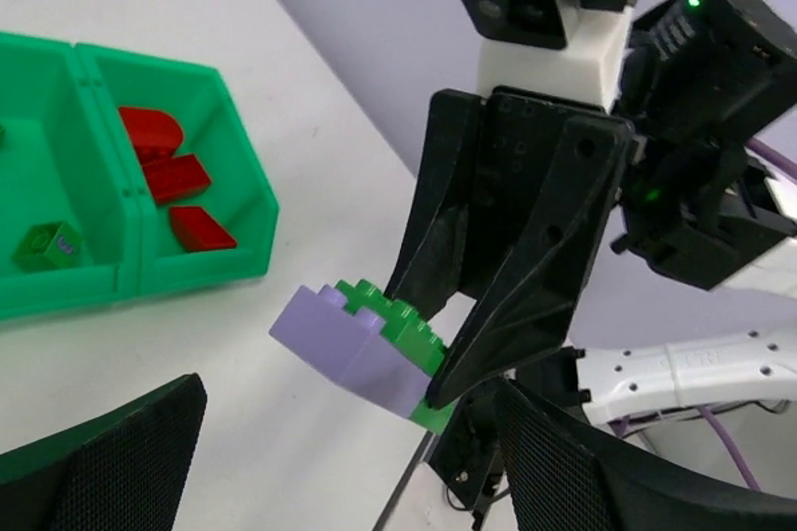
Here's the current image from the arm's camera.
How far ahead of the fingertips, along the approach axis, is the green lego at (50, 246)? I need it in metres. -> 0.177 m
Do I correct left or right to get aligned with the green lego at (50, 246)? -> left
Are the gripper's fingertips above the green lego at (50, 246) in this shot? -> no
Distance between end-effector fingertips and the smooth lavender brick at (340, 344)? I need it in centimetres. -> 1.3 cm
